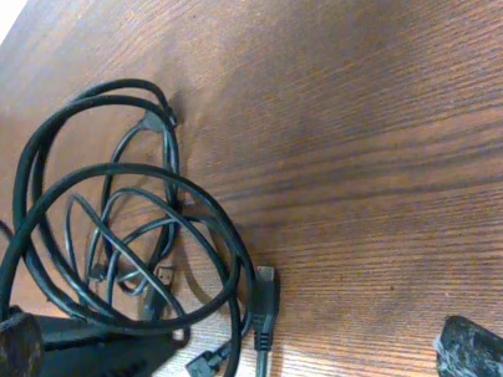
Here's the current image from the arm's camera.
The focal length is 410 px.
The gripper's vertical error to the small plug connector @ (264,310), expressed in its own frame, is 7 cm down.
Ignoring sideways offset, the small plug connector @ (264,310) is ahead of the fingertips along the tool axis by 10 cm.
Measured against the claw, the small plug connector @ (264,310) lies right.
